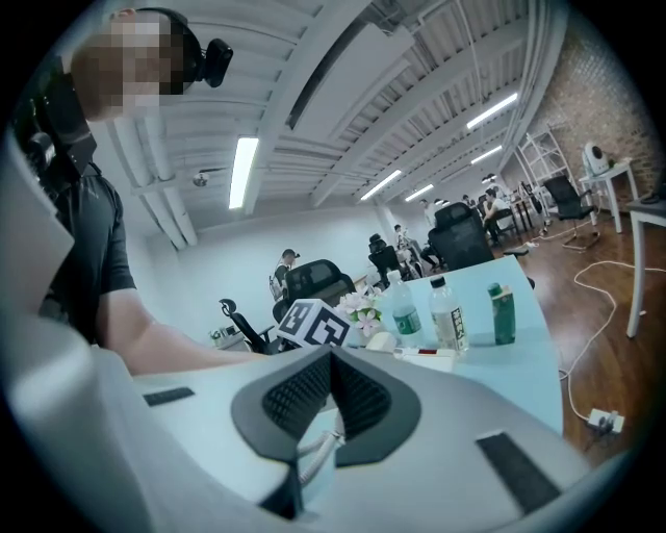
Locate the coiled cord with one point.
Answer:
[317,447]

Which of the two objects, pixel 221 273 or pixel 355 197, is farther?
pixel 355 197

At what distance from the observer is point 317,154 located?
247.8cm

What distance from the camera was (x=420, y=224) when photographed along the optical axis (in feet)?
15.856

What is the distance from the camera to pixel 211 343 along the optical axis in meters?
1.404

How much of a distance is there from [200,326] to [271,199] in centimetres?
278.7

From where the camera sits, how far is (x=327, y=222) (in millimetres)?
3712

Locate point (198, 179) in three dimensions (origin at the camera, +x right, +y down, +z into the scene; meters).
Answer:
(-1.451, -0.935, 1.257)

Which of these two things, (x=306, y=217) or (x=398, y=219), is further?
(x=398, y=219)

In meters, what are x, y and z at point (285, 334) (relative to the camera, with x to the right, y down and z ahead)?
(-0.067, 0.095, 0.205)

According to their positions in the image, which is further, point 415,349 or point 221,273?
point 221,273

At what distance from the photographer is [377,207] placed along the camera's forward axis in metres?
4.803

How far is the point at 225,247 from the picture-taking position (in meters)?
2.495

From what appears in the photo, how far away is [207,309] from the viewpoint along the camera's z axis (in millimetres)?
2137

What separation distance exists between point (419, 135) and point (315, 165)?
2.556 meters

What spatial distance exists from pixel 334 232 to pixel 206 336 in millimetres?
3326

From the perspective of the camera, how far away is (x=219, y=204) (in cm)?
244.5

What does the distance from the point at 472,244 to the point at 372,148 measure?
2357 mm
